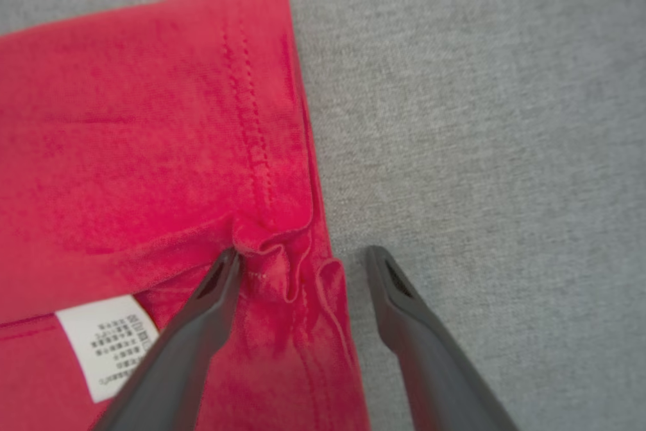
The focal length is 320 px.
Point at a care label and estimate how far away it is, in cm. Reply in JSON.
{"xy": [110, 328], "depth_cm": 9.2}
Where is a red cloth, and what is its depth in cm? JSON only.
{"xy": [99, 145], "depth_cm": 9.2}
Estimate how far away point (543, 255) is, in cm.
9.5
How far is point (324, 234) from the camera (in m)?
0.095
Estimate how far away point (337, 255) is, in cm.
9.8
